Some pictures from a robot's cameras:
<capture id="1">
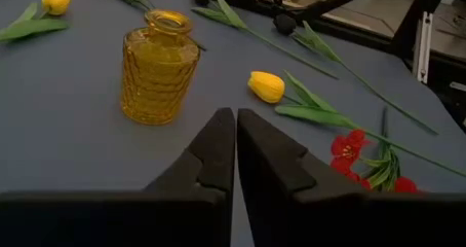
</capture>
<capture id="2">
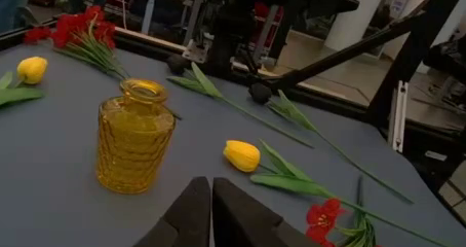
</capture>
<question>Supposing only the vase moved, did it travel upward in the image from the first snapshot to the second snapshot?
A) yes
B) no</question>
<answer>B)</answer>
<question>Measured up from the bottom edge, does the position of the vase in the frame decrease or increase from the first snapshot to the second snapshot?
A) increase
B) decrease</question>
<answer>B)</answer>
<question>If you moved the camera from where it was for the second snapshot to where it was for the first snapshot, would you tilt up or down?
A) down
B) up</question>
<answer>A)</answer>
